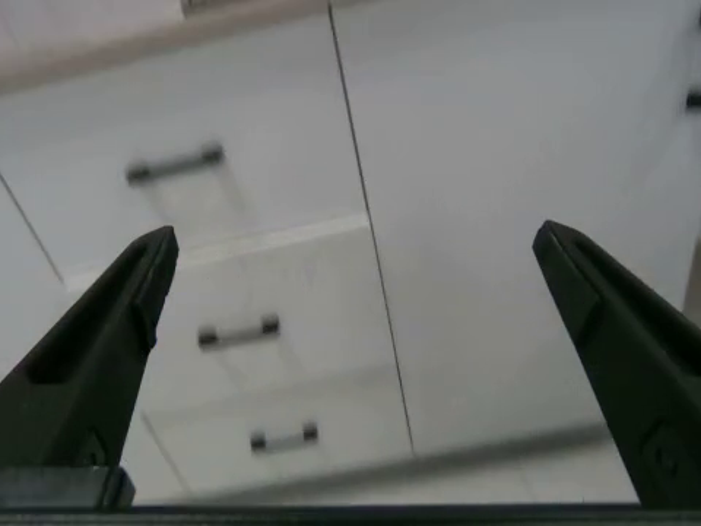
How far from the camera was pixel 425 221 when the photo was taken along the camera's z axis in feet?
1.882

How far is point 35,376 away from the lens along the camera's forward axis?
0.078 metres

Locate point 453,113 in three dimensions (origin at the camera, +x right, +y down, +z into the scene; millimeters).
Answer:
(108, -159, 516)

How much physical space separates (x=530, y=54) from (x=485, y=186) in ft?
0.466

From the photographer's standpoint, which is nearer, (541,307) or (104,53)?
(104,53)

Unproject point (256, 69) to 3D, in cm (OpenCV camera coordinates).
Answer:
(-9.5, -19.3, 47.3)

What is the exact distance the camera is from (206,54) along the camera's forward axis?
0.460 m

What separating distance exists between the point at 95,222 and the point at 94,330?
507mm

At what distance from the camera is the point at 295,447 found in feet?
2.409

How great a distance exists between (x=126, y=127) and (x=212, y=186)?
0.105 metres

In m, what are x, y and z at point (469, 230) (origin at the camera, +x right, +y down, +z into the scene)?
(0.142, -0.040, 0.586)

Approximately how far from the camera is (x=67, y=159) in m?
0.498

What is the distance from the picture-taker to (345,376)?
671mm

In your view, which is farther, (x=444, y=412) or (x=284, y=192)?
(x=444, y=412)

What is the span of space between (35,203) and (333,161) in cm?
33.8

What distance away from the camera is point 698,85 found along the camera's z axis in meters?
0.533

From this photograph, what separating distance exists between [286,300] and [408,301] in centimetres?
15.8

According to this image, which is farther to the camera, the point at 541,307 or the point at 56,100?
the point at 541,307

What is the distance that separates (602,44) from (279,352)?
1.669 feet

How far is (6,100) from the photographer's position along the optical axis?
46.0 cm

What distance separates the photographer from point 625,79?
52.1 cm

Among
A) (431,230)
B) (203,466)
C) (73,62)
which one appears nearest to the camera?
(73,62)

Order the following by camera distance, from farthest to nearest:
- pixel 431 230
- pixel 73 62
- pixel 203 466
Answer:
pixel 203 466 > pixel 431 230 > pixel 73 62
